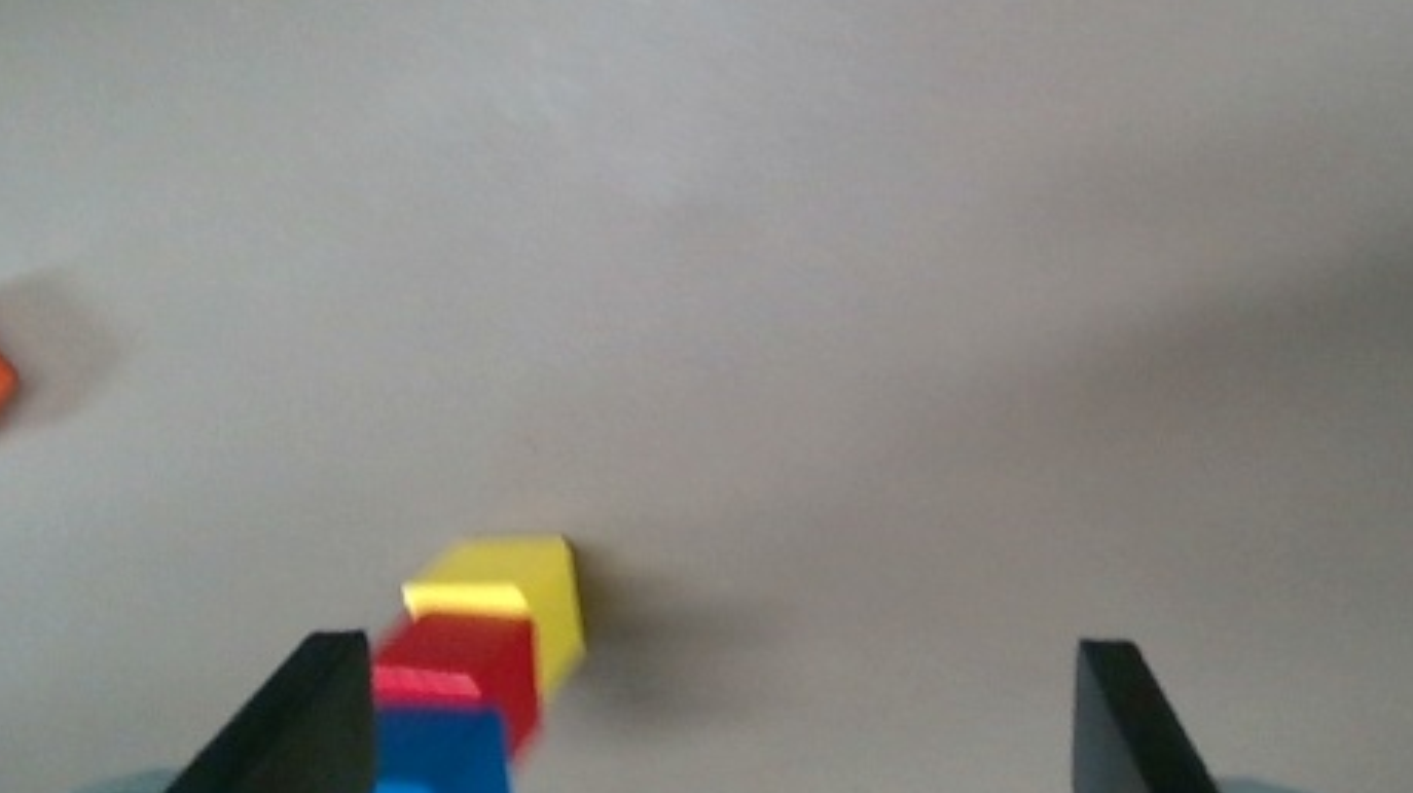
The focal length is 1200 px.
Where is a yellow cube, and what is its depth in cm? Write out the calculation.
Pixel: (516, 572)
Endpoints: (446, 552), (581, 633)
Size in the image = √((581 - 446)² + (633 - 552)²) = 157 px
Physical size ≈ 6.5 cm
Depth = focal length · physical size / size in the image = 1200 · 6.5 / 157 = 49.7 cm
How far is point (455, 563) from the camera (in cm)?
48.5
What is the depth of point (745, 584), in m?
0.489
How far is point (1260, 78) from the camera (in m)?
0.422
